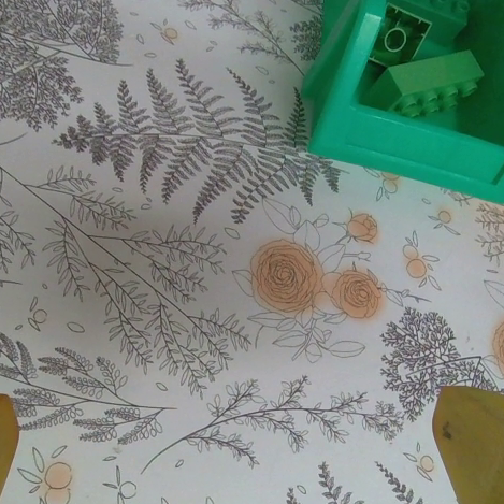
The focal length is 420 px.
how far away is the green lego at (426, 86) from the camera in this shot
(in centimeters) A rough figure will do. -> 24 cm, roughly.
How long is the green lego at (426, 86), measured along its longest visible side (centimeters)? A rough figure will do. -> I'd guess 7 cm.
